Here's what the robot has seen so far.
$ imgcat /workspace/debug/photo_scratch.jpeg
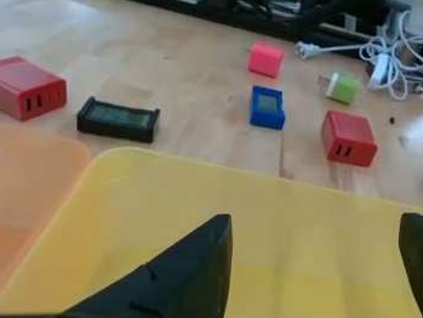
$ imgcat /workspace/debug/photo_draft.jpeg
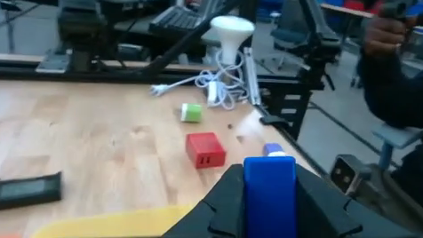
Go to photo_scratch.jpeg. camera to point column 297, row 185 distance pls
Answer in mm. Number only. 225
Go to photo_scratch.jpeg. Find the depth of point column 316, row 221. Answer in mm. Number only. 235
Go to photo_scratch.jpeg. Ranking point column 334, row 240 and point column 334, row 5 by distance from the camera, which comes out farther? point column 334, row 5
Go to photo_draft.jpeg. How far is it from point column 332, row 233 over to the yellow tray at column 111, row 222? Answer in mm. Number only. 205
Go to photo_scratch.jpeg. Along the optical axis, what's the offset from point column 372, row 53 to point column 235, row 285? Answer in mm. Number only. -333
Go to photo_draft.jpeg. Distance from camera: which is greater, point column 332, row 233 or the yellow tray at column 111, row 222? yellow tray at column 111, row 222
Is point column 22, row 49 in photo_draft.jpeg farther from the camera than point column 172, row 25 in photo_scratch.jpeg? Yes
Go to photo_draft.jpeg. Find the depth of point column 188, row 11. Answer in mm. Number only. 1213
